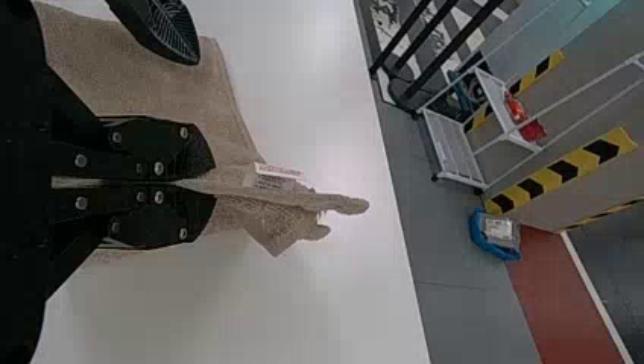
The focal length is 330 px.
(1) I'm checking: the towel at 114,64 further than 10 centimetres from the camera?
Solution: Yes
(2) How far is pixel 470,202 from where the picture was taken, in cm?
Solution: In this image, the depth of pixel 470,202 is roughly 206.6 centimetres.
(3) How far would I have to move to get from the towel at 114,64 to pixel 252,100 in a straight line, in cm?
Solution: In the real scene, the towel at 114,64 and pixel 252,100 are separated by 15.1 centimetres, point to point.
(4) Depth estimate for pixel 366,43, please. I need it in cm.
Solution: From the viewpoint of this photo, pixel 366,43 is 253.4 centimetres away.
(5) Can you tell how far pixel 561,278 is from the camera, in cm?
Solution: From the viewpoint of this photo, pixel 561,278 is 214.5 centimetres away.
